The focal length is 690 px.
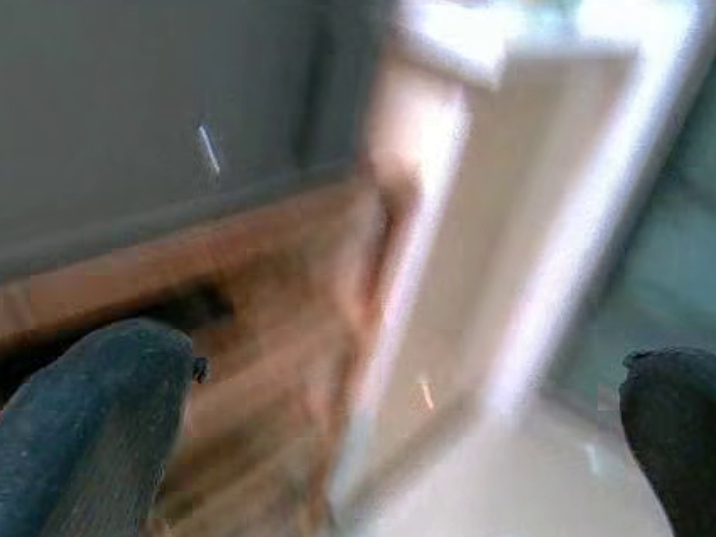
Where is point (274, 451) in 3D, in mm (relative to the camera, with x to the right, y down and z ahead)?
(-103, 227, 841)

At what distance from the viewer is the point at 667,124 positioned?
1.10 metres

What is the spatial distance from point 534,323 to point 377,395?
0.42 m

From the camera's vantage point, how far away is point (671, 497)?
0.09 meters

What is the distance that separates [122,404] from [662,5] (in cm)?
105.5

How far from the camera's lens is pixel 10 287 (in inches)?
16.08

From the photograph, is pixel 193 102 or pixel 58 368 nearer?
pixel 58 368

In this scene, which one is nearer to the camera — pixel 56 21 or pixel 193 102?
pixel 56 21

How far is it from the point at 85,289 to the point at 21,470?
1.329ft

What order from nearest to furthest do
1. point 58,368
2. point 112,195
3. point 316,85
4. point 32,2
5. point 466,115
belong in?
1. point 58,368
2. point 32,2
3. point 112,195
4. point 316,85
5. point 466,115

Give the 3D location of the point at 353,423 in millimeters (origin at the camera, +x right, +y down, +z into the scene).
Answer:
(-5, 204, 900)

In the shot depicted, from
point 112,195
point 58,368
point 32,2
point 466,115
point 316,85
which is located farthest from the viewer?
point 466,115

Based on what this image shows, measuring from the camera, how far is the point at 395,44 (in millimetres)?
684

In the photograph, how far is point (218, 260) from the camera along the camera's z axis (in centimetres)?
51.5

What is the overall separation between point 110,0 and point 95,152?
87 mm

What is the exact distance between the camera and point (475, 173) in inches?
31.32

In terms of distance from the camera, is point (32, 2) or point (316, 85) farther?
point (316, 85)

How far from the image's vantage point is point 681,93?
1048 millimetres

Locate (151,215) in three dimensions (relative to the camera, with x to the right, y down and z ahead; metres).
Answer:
(-0.141, -0.036, 0.471)

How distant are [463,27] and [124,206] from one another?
36.6 centimetres

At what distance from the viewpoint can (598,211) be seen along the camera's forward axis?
107.5cm

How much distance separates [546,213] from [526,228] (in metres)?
0.06

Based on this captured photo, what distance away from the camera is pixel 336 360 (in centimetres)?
84.7
